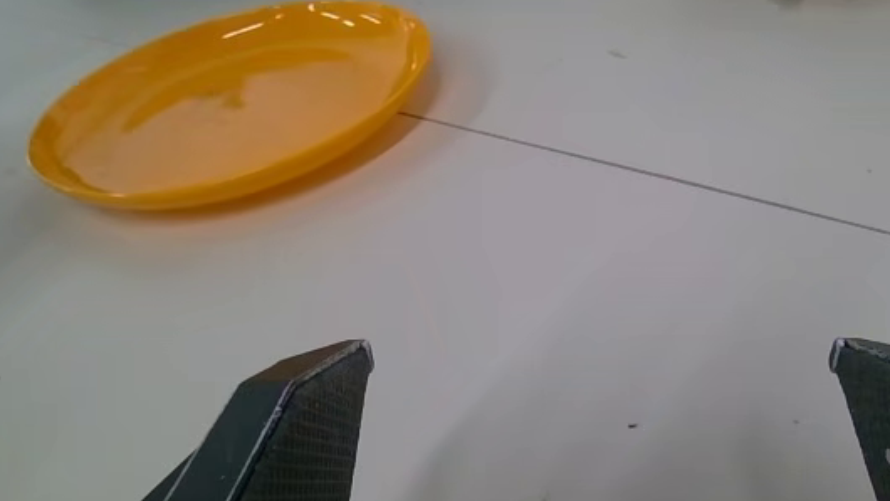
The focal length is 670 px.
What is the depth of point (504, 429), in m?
0.18
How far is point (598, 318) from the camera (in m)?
0.20
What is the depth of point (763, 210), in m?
0.23
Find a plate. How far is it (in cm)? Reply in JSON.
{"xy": [232, 105], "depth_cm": 34.1}
